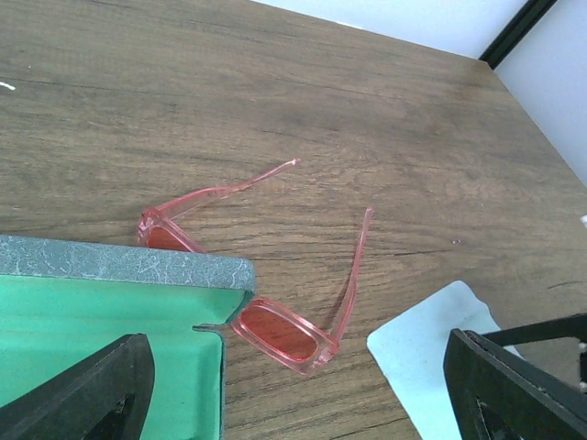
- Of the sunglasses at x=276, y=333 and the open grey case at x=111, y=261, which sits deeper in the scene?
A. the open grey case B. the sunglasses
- B
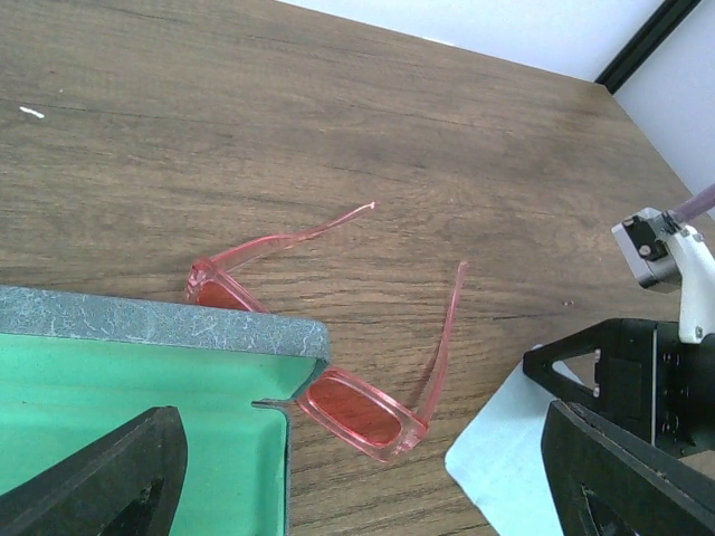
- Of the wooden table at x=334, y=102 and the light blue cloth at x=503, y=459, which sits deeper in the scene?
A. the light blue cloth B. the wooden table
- B
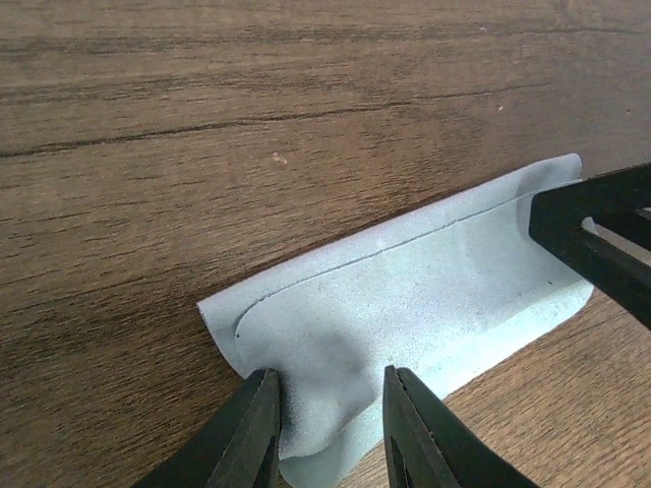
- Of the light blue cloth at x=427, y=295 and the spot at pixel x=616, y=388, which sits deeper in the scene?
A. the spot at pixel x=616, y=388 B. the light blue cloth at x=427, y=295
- A
